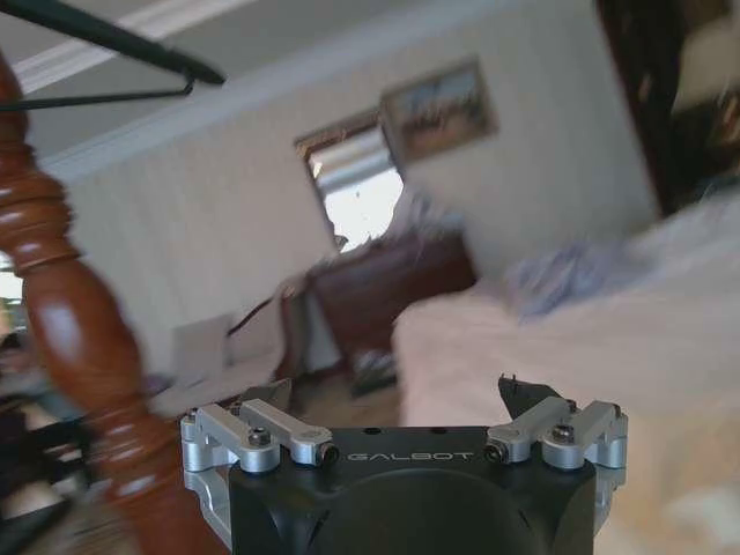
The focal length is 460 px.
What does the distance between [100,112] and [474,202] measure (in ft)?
9.328

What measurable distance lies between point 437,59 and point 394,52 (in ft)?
1.107

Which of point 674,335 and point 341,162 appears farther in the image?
point 341,162

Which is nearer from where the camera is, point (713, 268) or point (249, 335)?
point (713, 268)

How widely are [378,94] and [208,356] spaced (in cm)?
244.6

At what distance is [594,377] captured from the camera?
2.359 ft

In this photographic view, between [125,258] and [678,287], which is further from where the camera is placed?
[125,258]

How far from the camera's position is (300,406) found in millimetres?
3237

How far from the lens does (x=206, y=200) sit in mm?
3691

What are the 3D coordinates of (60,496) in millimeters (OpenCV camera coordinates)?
(-2018, 1384, 2930)

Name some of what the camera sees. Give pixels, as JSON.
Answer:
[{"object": "clothes hanger", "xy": [116, 42]}]

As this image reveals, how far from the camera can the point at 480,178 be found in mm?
3610

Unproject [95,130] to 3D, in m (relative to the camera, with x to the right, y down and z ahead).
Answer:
(-2.117, -1.173, 3.460)

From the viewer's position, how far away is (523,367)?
85.8 centimetres

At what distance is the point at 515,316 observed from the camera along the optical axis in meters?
1.210

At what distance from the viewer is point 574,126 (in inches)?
139.65

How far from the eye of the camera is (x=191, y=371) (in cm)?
350.4

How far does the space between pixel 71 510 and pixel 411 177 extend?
3.239 m
